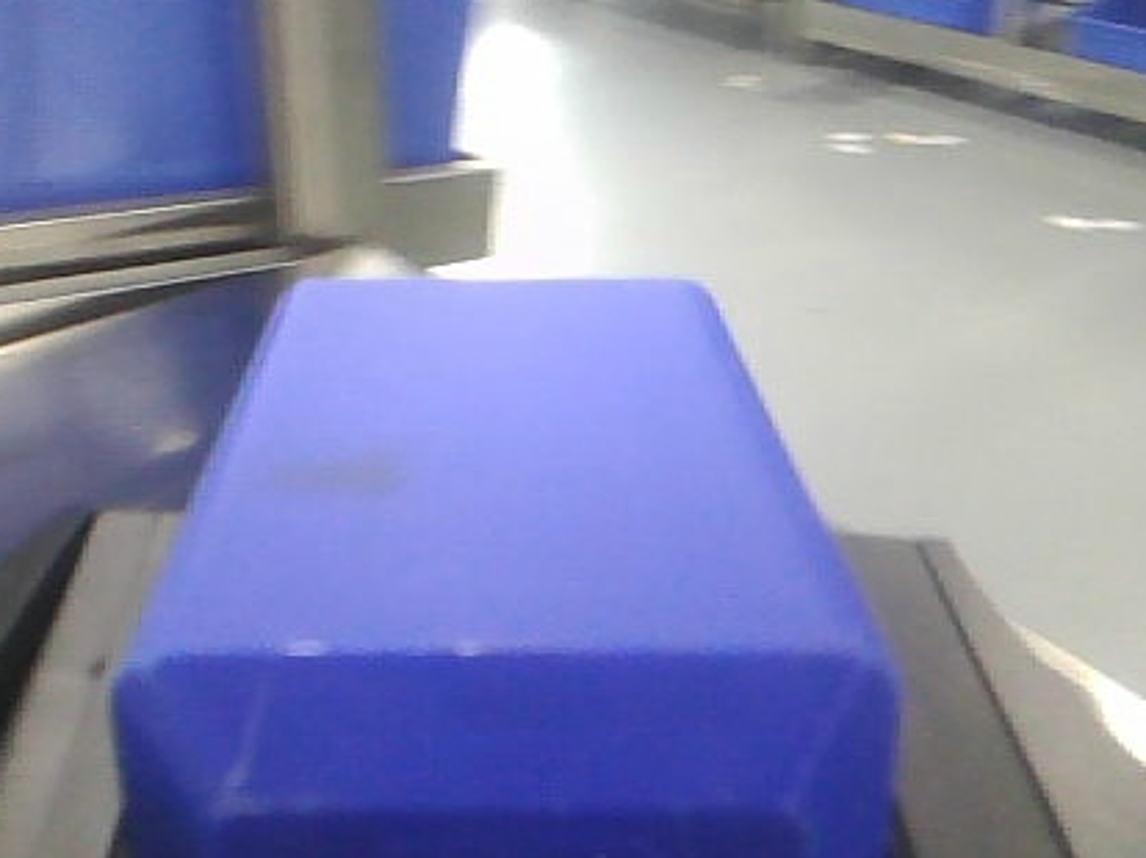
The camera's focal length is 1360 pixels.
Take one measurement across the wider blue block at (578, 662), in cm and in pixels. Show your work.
Real size ≈ 4.1 cm
Edges: (125, 662), (889, 662)
Size in pixels = 889 − 125 = 764 px
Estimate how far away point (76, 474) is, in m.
0.599
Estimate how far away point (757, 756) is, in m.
0.071
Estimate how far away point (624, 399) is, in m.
0.101
